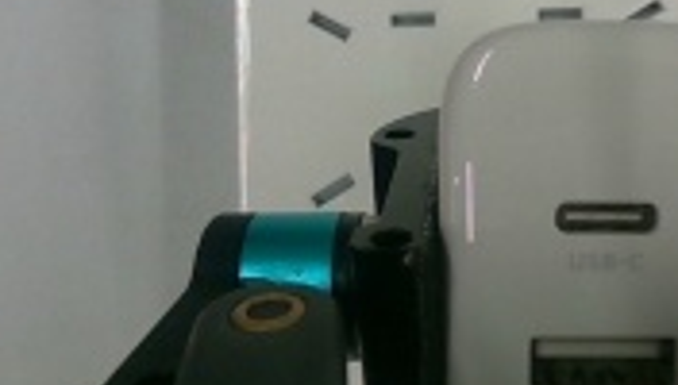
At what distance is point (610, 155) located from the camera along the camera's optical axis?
8.1 centimetres

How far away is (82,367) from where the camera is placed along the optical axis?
0.18 metres

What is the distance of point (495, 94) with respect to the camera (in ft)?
0.28

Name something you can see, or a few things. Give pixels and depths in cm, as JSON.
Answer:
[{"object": "charger", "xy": [606, 282], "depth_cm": 8.0}]

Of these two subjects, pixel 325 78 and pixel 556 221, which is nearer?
pixel 556 221

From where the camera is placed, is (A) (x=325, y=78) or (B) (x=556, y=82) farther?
(A) (x=325, y=78)

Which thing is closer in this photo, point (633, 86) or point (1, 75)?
point (633, 86)

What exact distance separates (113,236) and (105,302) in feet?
0.04

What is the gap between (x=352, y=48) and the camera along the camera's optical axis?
0.15 m

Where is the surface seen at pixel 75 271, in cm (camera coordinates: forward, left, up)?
(18.5, 5.3, -1.6)

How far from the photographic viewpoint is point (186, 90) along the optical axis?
183 millimetres

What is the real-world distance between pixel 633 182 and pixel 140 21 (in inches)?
5.18

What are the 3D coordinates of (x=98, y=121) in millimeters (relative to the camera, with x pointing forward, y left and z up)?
(186, 48, 15)

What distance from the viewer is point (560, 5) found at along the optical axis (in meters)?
0.14

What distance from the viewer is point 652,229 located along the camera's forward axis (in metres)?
0.08

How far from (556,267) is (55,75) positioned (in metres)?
0.14

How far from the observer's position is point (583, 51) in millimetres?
83
